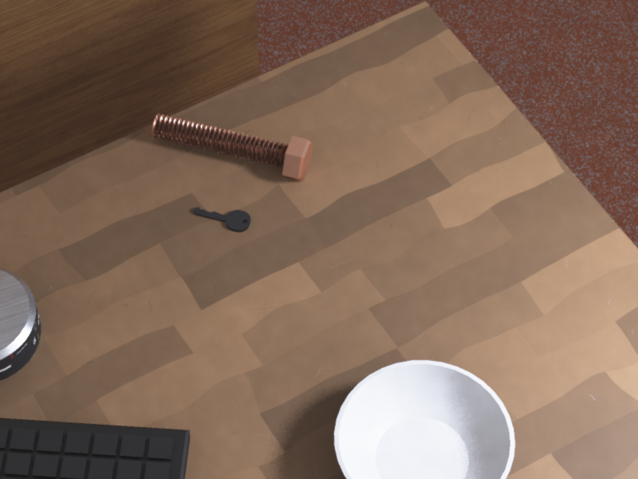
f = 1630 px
- Can you tell me which is farther away, the spot at <214, 90> or the bolt @ <238, 144>?
- The spot at <214, 90>
- More than 2.3 m between the camera and the key @ <230, 219>? True or false?
- False
- Tell me the distance from the viewpoint to the spot at <289, 433>.
- 1.14 m
